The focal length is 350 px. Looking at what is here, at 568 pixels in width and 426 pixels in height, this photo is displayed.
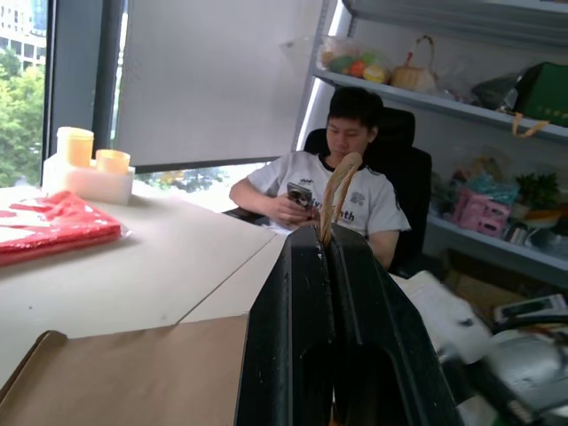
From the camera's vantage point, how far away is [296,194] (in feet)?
3.339

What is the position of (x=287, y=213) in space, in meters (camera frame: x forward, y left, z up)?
(1.061, -0.011, 0.005)

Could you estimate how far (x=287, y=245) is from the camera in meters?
0.082

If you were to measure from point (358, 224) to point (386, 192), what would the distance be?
162 mm

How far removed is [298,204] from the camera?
1035 millimetres

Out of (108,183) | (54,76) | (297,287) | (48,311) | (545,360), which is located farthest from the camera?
(54,76)

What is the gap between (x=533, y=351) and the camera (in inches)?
8.79

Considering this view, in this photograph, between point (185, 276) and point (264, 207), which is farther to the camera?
point (264, 207)

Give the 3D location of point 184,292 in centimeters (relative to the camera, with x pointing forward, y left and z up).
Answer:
(46.0, 13.0, -10.1)

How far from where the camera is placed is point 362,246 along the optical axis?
78 millimetres

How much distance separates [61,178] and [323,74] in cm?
123.4

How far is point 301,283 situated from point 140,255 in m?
0.506

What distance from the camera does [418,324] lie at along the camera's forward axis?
6.3cm

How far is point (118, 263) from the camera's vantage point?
1.595 feet

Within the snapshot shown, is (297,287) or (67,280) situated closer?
(297,287)

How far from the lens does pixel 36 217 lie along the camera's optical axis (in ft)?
1.609

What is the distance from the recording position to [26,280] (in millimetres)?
402

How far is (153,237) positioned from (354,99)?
77.3 cm

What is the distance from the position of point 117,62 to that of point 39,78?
0.811 feet

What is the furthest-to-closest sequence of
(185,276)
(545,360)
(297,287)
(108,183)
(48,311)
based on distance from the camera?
1. (108,183)
2. (185,276)
3. (48,311)
4. (545,360)
5. (297,287)

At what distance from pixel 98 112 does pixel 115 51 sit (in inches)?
6.81

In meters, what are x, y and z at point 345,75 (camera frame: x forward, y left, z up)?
(1.529, -0.272, 0.612)

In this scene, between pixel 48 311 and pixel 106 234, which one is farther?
pixel 106 234
